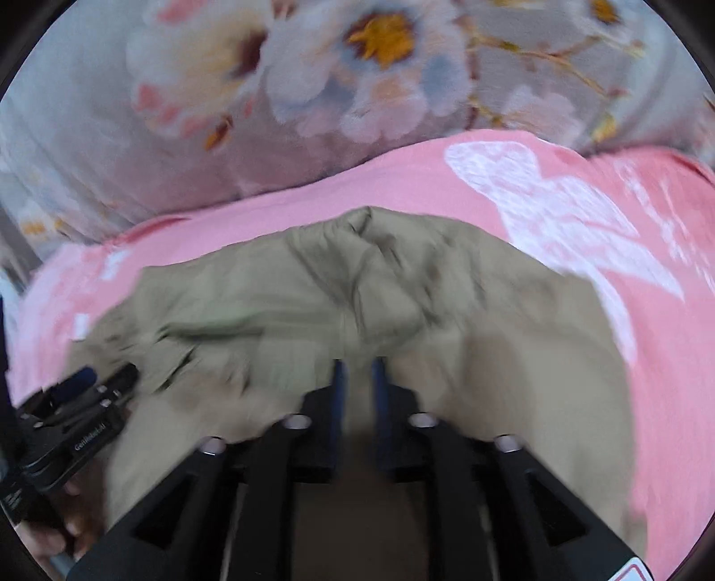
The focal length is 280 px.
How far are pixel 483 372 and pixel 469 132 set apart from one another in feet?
0.981

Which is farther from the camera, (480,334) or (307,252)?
(307,252)

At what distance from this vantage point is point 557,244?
175 millimetres

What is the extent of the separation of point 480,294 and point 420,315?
0.033 m

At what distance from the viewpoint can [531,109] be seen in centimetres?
23.3

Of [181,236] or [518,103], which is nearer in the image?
[518,103]

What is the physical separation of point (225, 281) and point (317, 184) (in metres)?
0.191

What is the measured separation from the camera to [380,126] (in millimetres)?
272

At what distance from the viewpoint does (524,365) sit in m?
0.096

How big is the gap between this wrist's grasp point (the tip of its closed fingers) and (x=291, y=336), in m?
0.045

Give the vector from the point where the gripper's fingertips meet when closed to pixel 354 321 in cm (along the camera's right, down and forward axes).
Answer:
(-0.3, -2.6, 1.2)

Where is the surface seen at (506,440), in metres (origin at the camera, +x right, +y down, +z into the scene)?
(0.044, 0.042, 0.067)

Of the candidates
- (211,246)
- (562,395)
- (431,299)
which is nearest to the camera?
(562,395)

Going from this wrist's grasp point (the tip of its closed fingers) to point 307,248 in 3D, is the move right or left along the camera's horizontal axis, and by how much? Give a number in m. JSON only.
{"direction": "left", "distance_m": 0.034}

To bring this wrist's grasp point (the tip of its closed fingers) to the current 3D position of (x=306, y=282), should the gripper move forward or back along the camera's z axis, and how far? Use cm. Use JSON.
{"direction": "forward", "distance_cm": 3.5}

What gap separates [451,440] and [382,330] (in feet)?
0.233

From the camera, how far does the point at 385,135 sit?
287 mm

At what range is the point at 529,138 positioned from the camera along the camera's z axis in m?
0.250

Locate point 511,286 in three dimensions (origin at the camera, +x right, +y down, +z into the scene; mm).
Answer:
(80, -7, 131)

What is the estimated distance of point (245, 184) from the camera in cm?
32.1

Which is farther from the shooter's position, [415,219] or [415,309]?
[415,219]

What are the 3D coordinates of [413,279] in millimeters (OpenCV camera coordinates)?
(29, -11, 146)

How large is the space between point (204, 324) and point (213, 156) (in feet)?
0.715

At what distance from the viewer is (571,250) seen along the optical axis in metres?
0.167

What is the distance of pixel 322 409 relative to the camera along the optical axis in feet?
0.289

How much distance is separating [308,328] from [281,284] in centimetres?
3.9

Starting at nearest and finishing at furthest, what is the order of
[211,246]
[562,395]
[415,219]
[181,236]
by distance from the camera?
1. [562,395]
2. [415,219]
3. [211,246]
4. [181,236]
